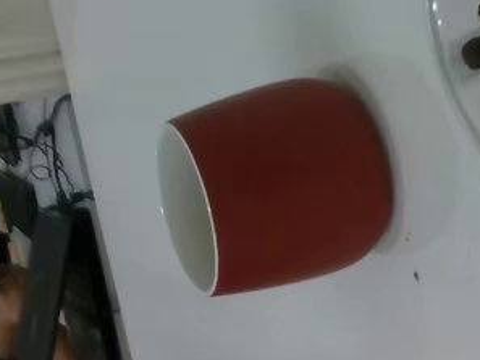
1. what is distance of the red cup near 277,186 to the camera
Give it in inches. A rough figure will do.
Approximately 16 in.
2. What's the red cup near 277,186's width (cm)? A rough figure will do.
I'd say 11 cm.
